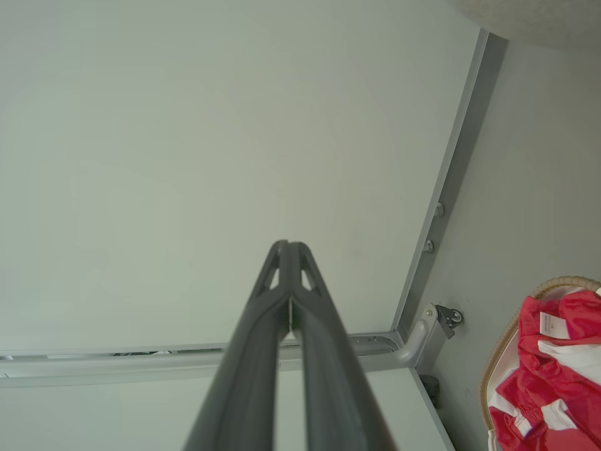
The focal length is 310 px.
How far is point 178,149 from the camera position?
58.8 centimetres

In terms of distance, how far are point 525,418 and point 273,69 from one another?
2.181 feet

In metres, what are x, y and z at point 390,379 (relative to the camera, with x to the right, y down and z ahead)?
(0.231, 0.395, 0.800)

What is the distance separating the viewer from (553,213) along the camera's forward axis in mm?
523

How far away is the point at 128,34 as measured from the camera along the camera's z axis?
48.0cm

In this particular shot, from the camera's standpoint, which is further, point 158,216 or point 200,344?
point 200,344

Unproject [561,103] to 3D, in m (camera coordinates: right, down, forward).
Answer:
(0.415, -0.195, 0.499)

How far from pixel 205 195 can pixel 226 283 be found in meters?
0.245

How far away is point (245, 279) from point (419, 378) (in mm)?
518

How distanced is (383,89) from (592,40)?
390mm

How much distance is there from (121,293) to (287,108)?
22.97 inches

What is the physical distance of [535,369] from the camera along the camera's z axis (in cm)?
39.4

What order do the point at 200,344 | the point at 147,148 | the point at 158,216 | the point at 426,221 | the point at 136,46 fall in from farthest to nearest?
the point at 200,344 → the point at 426,221 → the point at 158,216 → the point at 147,148 → the point at 136,46

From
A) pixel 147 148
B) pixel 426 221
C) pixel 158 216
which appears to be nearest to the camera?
pixel 147 148

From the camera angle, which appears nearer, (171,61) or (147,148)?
(171,61)

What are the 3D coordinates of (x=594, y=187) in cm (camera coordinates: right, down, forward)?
(42.4, -5.5, 45.5)

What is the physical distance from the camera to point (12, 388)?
64.8 centimetres

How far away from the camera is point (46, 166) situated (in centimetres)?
54.6

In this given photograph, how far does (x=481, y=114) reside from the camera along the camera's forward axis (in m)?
0.678

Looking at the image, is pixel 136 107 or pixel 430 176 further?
pixel 430 176

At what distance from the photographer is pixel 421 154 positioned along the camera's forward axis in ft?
2.205

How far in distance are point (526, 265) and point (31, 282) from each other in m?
1.039

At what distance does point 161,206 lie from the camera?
2.087 ft
